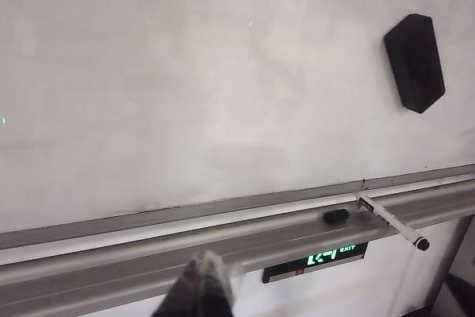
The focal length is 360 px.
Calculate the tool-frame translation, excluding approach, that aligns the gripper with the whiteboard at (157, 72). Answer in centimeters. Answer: left 6.2 cm, then down 3.5 cm
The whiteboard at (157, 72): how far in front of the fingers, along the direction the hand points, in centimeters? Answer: 24.2 cm
